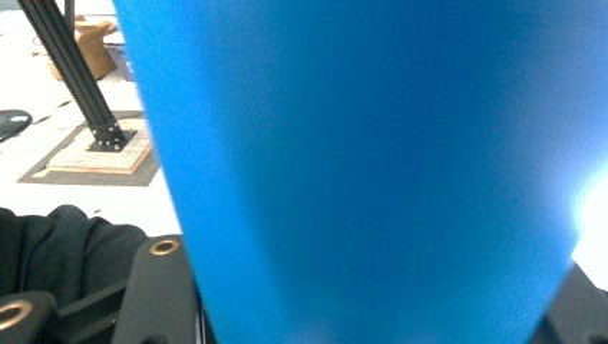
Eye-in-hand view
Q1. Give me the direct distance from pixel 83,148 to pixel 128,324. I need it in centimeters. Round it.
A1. 182

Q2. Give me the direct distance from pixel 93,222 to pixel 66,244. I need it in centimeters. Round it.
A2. 5

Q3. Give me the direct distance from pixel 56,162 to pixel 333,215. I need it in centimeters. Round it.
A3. 184

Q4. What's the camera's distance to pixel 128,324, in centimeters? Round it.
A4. 6

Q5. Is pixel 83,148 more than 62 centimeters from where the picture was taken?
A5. yes

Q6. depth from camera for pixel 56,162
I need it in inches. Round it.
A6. 58

